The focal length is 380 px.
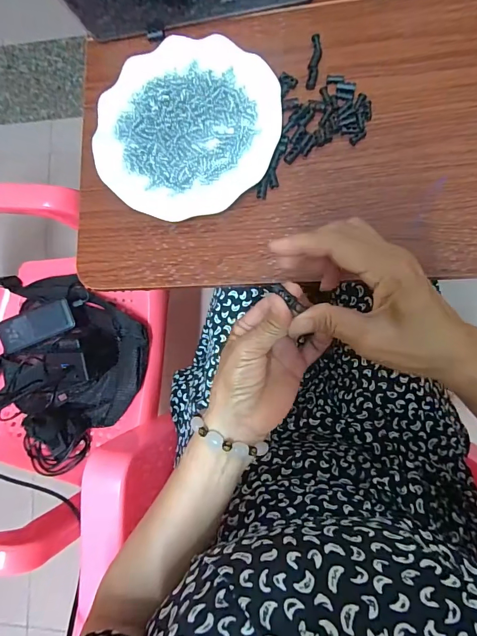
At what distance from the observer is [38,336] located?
60.7 cm

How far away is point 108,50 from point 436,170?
37.7 cm

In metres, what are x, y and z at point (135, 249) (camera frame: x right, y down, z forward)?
(-0.108, -0.071, 0.397)

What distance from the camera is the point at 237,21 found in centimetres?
41.0

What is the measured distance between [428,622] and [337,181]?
339mm

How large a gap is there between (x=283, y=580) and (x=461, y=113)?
0.410 m

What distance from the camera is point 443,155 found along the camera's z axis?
1.164 feet

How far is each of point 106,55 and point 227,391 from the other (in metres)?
0.405

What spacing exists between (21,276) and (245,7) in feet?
1.717

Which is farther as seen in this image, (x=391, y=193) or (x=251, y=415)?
(x=391, y=193)

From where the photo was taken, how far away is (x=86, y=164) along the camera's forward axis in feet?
1.293

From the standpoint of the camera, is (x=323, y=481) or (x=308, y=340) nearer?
(x=308, y=340)

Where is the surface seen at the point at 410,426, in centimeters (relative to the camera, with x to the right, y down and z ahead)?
(18.9, 12.0, 41.7)

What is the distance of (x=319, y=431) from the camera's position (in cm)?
44.2

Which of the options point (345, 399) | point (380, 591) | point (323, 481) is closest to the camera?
point (380, 591)

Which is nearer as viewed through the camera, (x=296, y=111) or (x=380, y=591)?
(x=380, y=591)

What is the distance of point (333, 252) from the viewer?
0.247 metres

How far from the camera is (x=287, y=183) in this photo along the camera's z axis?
1.231 feet

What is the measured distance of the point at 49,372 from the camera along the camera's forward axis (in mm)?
597

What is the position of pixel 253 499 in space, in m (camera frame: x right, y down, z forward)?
(0.015, 0.174, 0.362)

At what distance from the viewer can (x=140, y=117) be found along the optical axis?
385mm

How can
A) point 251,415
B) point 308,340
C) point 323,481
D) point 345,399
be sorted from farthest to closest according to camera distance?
point 345,399, point 323,481, point 308,340, point 251,415

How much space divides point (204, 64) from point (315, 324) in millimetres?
302
